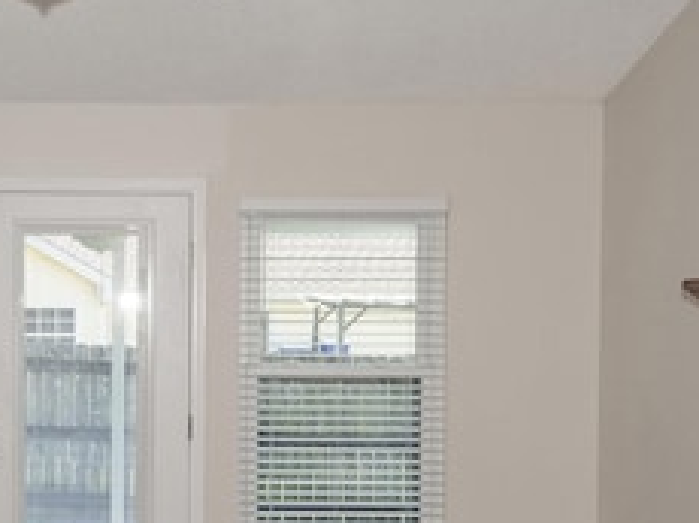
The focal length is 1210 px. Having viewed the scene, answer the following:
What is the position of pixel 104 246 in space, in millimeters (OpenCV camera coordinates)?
(-1015, -63, 4956)

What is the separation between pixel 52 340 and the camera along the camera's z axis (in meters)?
4.89

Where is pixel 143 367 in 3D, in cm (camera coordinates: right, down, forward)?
(-85, 44, 493)

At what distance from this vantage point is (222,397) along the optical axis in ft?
16.3

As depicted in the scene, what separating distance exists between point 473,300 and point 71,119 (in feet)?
5.95

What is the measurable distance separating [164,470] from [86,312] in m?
0.73

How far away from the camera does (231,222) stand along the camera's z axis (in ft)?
16.4

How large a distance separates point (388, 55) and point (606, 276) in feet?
4.20

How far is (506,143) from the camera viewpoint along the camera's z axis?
5171 millimetres

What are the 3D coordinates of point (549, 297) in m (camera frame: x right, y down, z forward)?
(0.80, 0.16, 5.16)

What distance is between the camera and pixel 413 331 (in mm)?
5119

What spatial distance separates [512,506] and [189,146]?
1989 millimetres

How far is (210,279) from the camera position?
4.98 metres

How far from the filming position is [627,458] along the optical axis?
4.81 metres

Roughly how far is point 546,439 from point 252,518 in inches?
49.2

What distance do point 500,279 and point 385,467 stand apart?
2.97 ft

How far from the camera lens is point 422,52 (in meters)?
4.70

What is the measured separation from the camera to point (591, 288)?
5177 millimetres
